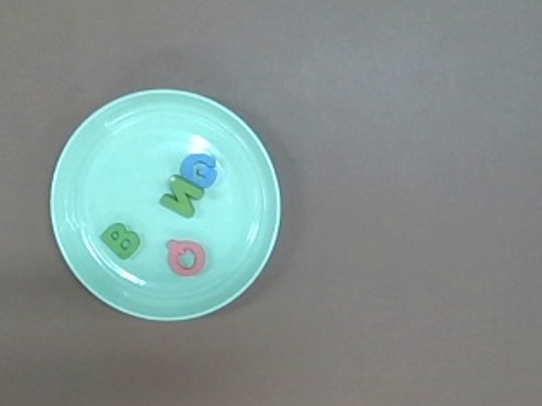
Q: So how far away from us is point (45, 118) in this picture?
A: Its depth is about 59.2 centimetres.
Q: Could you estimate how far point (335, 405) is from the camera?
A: Depth: 61.7 centimetres.
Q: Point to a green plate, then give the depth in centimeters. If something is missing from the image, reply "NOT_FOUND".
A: (83, 156), 58.3 centimetres
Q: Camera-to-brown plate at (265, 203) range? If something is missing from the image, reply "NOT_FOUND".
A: NOT_FOUND
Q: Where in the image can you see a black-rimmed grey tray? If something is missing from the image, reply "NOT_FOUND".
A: NOT_FOUND
